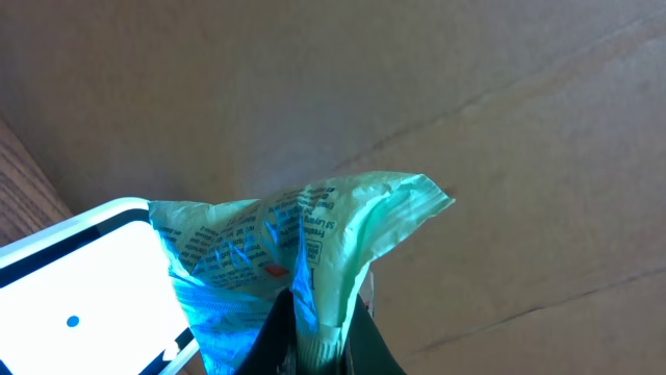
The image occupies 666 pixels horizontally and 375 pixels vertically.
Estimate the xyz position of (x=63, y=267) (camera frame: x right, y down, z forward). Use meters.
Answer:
(-0.112, 0.034, 0.140)

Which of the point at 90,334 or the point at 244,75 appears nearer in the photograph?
the point at 90,334

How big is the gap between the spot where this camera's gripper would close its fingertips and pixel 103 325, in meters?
0.112

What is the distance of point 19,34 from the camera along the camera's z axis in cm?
21.8

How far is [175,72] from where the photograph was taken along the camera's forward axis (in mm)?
213

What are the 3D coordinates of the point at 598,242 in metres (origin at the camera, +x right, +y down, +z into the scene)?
(0.166, 0.035, 0.207)

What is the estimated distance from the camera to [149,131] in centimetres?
22.5

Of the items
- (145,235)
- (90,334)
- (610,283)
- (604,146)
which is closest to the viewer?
(90,334)

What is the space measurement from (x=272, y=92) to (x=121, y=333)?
0.487ft

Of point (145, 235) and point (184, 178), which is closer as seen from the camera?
point (145, 235)

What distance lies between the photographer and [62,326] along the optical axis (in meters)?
0.133

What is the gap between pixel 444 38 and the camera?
188 millimetres

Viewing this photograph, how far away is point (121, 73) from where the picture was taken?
0.712ft

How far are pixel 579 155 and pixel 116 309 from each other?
10.09 inches

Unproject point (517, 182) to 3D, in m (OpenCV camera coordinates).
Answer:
(0.114, -0.002, 0.204)

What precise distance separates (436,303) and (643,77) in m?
0.177

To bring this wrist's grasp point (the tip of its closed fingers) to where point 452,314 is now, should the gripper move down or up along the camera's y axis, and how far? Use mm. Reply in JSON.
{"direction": "down", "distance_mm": 53}

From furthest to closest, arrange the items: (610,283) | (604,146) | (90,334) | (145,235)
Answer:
(610,283)
(604,146)
(145,235)
(90,334)

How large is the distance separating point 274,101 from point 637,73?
0.203 m

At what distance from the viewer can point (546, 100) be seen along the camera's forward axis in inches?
7.48

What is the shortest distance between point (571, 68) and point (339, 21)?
131mm

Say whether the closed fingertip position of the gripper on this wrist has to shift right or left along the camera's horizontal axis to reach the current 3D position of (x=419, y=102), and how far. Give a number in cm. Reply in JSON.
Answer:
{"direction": "right", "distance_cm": 5.3}

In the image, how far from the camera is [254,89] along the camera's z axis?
0.686ft

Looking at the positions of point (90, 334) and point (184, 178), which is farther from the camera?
point (184, 178)

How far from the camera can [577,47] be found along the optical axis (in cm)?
18.1

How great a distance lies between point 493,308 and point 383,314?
0.074 meters

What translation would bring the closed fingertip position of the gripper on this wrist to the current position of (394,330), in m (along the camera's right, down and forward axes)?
(0.047, 0.068, 0.146)
